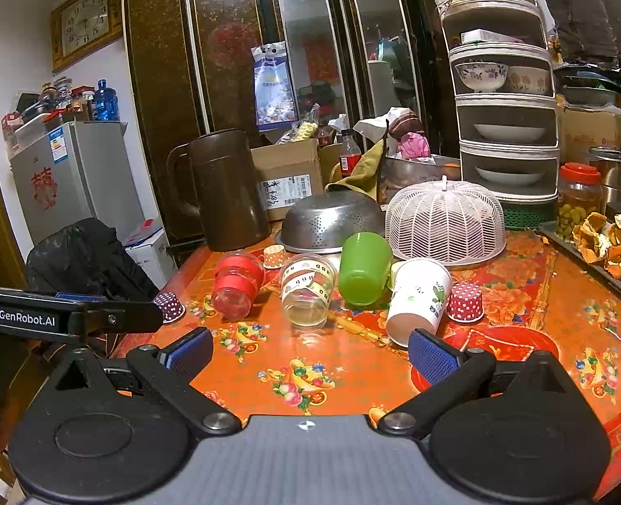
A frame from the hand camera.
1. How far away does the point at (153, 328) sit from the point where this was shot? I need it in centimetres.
~16.3 centimetres
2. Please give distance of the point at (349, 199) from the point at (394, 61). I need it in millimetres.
~868 millimetres
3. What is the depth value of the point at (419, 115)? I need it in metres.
~1.151 metres
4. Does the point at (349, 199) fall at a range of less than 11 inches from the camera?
no
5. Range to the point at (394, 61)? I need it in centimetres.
~106.8 centimetres
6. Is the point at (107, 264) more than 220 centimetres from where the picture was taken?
no
